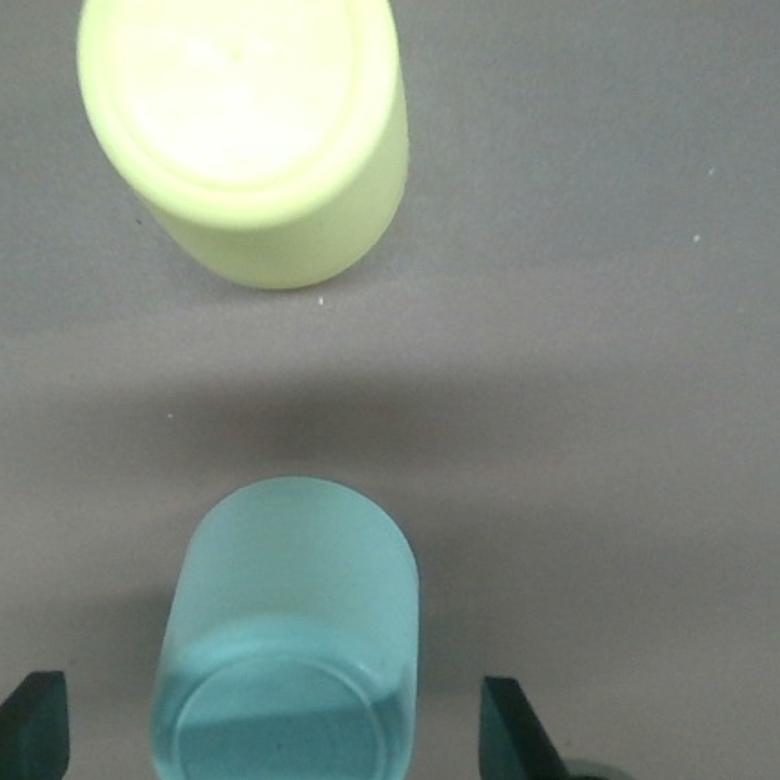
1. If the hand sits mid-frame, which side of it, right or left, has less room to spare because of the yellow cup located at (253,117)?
Left.
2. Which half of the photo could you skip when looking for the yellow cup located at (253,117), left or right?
Right.
